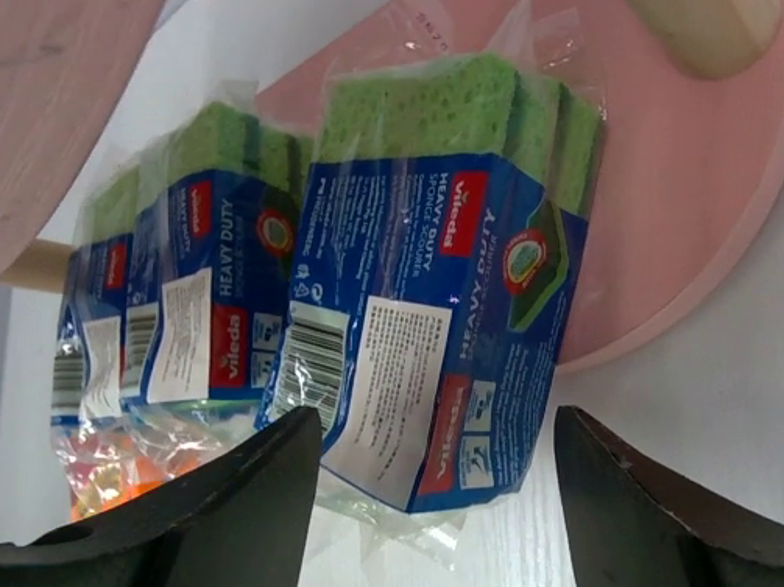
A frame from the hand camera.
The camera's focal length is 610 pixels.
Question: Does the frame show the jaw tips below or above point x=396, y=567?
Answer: above

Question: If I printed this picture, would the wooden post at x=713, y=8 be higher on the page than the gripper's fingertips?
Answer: yes

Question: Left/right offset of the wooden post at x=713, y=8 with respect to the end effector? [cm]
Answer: 6.9 to the right

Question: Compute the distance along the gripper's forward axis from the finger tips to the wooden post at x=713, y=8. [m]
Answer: 0.078

